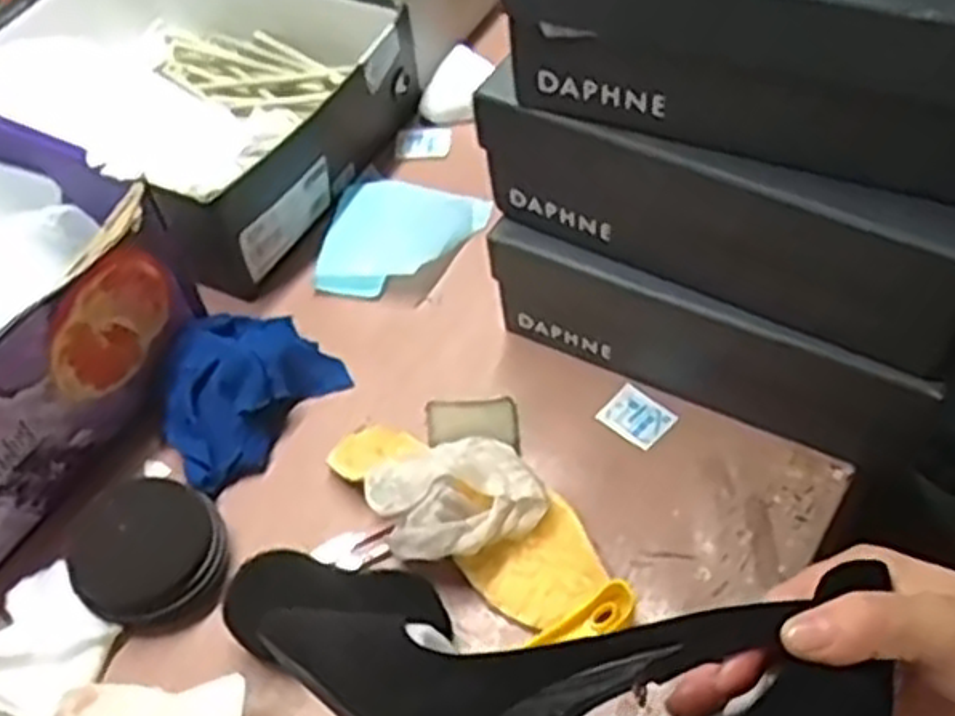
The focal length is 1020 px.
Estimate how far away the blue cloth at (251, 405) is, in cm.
69.2
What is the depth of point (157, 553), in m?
0.616
